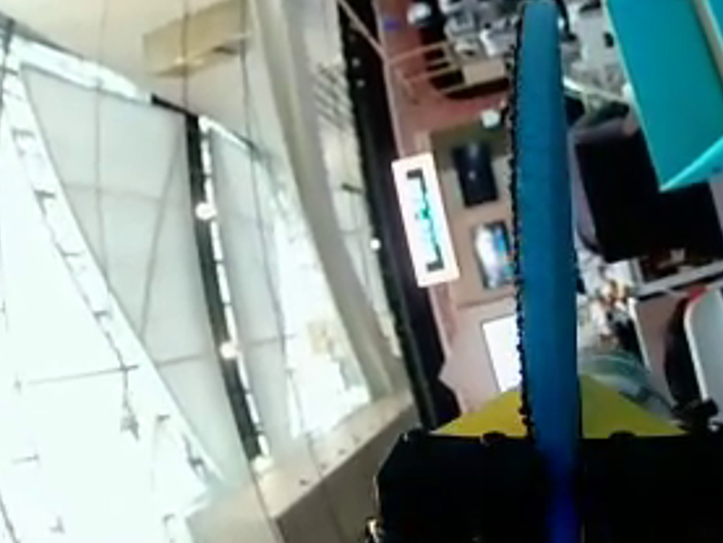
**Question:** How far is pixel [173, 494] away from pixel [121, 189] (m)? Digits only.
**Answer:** 3.09

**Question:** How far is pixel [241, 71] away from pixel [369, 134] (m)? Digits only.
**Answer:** 2.08

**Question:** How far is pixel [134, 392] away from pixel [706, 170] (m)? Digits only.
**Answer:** 5.56

